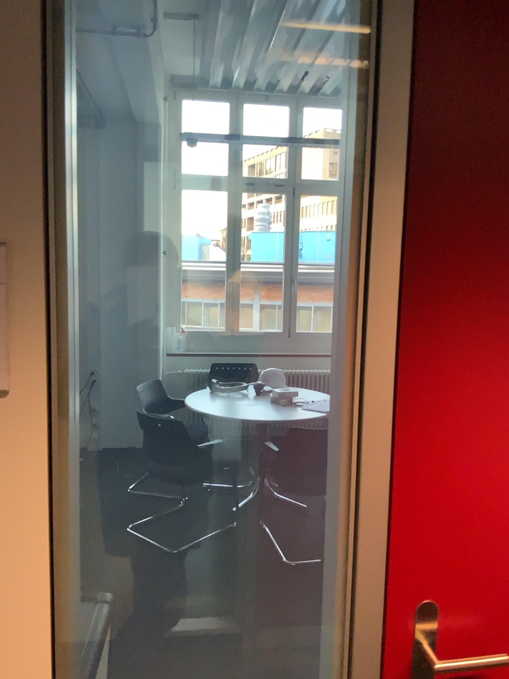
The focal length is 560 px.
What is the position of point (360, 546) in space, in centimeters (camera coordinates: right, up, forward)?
(17, -35, 92)

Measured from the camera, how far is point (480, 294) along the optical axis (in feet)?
2.95

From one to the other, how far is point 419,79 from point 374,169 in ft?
0.50

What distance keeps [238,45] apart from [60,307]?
3.93 meters

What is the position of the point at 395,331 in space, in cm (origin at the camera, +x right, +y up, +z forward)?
(22, 0, 89)

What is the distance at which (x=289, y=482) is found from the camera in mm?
3535

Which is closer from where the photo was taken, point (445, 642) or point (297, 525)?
point (445, 642)

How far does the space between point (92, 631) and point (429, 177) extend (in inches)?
101

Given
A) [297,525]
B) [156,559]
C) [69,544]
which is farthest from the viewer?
[297,525]

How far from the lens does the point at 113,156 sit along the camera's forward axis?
2.27 metres

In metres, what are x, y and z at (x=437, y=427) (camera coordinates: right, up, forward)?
(0.30, -0.15, 0.91)

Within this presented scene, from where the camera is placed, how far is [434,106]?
0.86 meters

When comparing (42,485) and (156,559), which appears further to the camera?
(156,559)

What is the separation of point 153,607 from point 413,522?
227 centimetres

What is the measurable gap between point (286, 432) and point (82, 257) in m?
1.60

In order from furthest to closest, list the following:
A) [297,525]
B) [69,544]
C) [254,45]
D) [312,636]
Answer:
1. [254,45]
2. [297,525]
3. [312,636]
4. [69,544]

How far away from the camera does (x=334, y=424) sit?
0.92 metres

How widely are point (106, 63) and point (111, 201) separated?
1.69 meters

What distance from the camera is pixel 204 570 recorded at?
3.17m

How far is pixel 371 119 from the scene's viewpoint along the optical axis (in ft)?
2.80

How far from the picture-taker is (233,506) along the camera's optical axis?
4000 mm

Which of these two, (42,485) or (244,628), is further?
(244,628)

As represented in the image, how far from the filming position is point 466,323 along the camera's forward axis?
90cm
